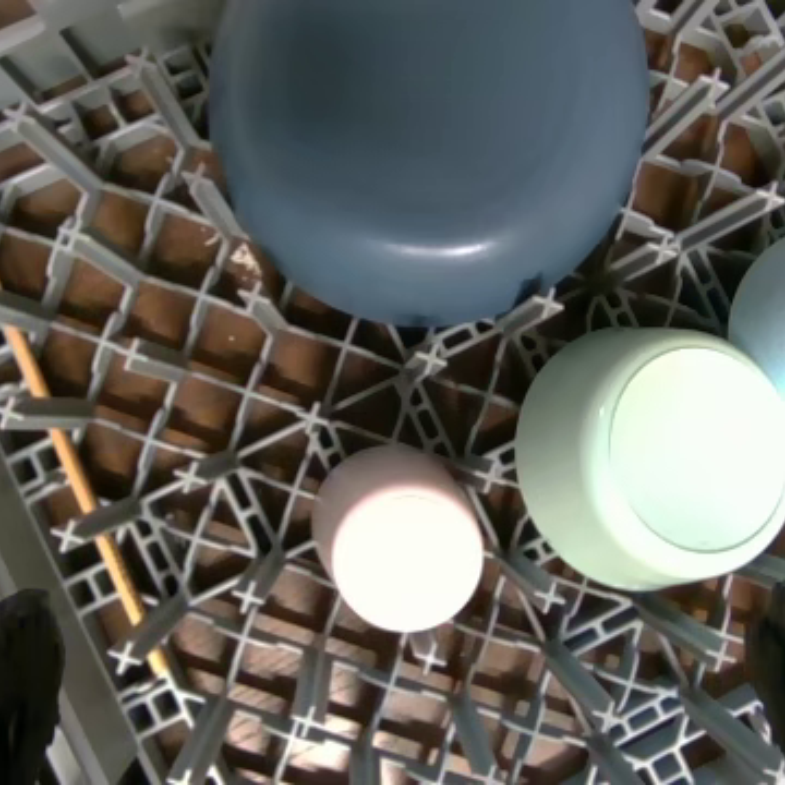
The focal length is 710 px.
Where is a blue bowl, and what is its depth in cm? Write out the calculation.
Position in the image: (428, 121)
Opposite edges: (221, 163), (635, 163)
Size in the image = 635 - 221 = 414 px
Real size ≈ 17.3 cm
Distance from the camera = focal length * real size / size in the image = 710 * 17.3 / 414 = 29.7 cm
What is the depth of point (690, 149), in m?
0.38
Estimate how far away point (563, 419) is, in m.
0.29
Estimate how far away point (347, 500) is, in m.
0.28
